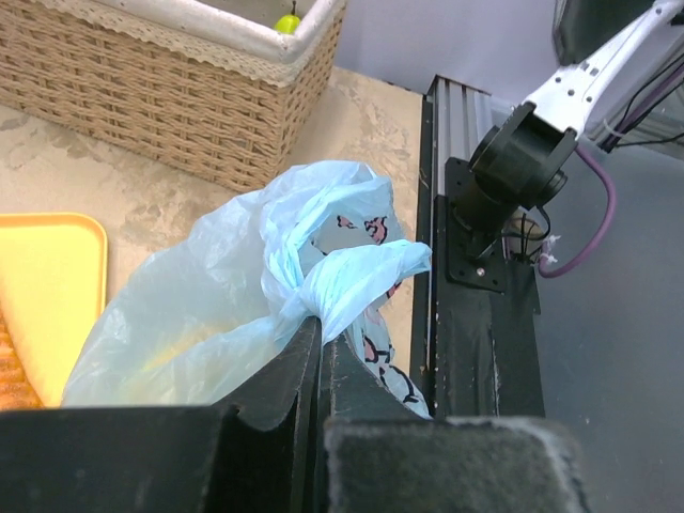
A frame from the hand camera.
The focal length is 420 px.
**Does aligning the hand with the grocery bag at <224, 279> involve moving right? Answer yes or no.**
no

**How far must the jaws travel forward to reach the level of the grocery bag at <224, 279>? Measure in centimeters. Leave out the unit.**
10.6

